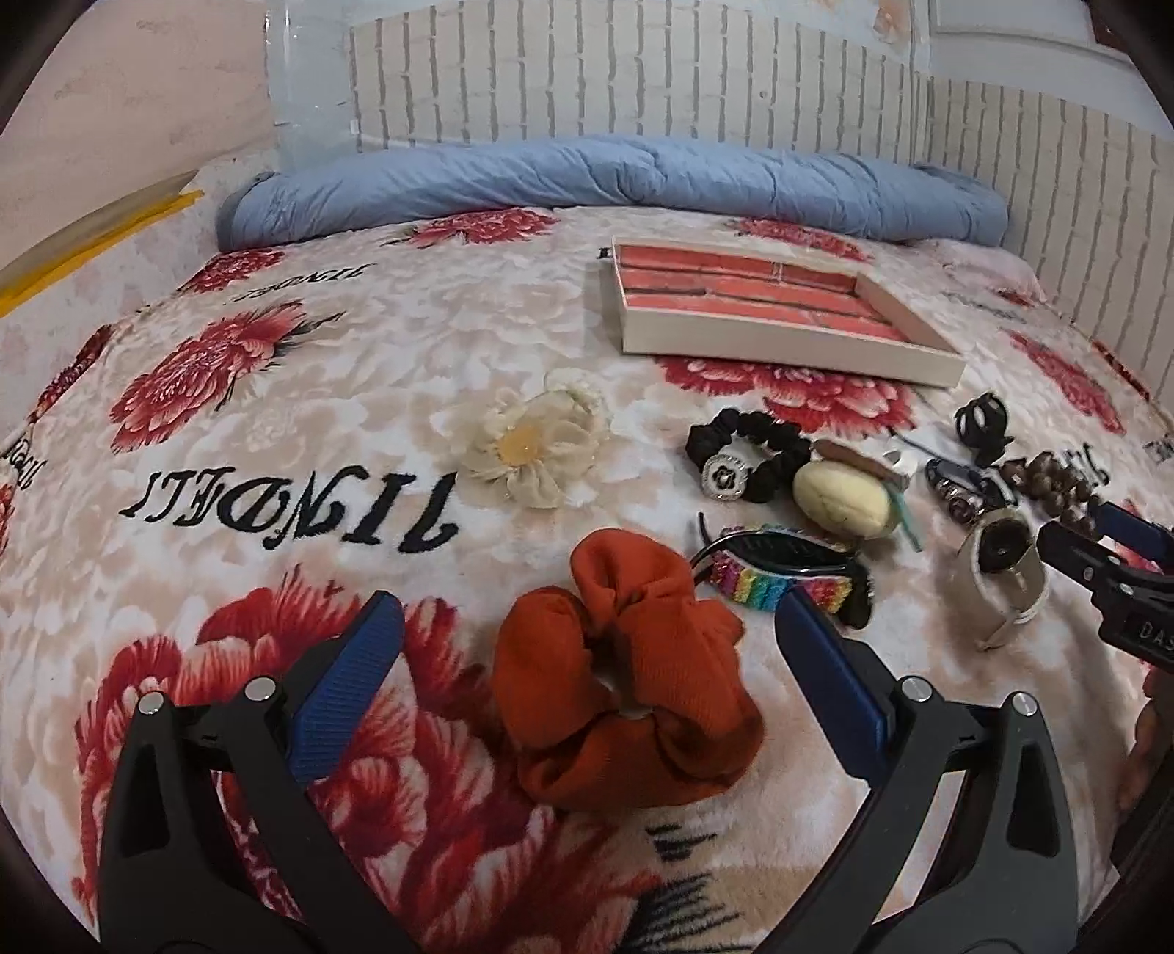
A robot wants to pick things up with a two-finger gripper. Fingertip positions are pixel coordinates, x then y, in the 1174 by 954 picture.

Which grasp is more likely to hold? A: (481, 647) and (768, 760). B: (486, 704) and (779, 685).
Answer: B

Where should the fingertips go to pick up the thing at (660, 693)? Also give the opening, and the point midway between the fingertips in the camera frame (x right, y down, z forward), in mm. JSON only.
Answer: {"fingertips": [[483, 655], [766, 635]], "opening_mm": 87, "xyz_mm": [13, 54, 126]}

